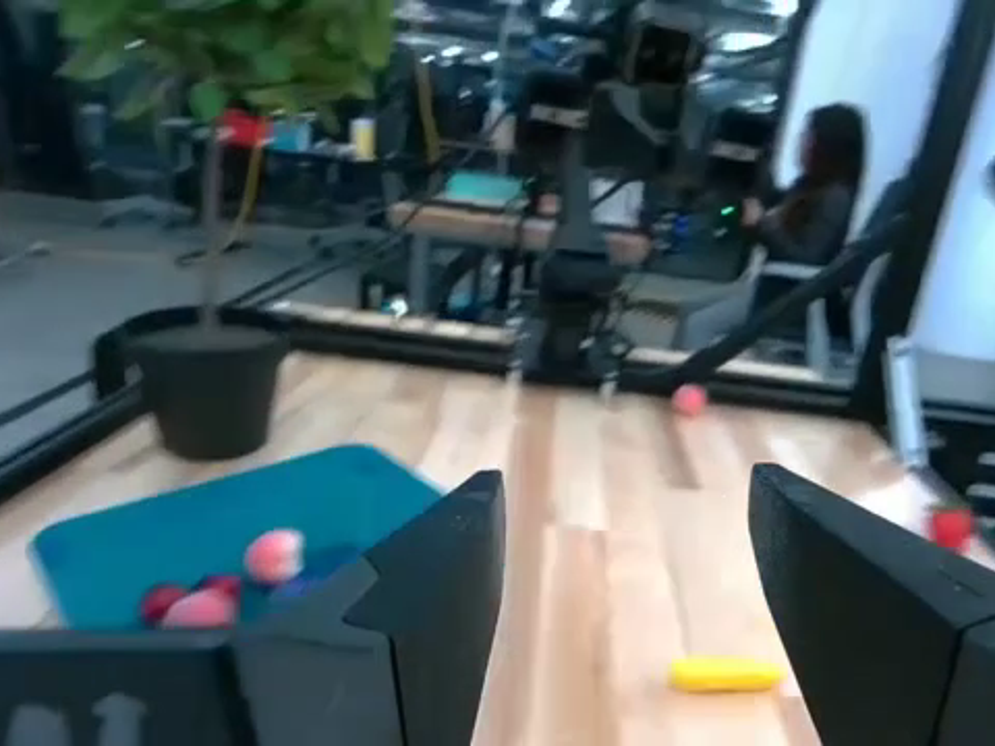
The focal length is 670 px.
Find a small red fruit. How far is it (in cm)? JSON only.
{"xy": [166, 593], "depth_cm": 35.9}
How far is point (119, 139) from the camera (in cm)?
467.0
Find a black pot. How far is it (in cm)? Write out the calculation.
Pixel: (208, 365)
Opposite edges: (206, 328), (206, 458)
Apparent size = 458 − 328 = 130 px
Actual size ≈ 10.3 cm
Distance from the camera = focal length × actual size / apparent size = 670 × 10.3 / 130 = 53.1 cm
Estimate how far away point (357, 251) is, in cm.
494.6
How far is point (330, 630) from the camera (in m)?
0.058
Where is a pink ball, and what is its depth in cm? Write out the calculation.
Pixel: (272, 560)
Opposite edges: (245, 557), (301, 557)
Apparent size = 301 − 245 = 56 px
Actual size ≈ 3.2 cm
Distance from the camera = focal length × actual size / apparent size = 670 × 3.2 / 56 = 38.3 cm
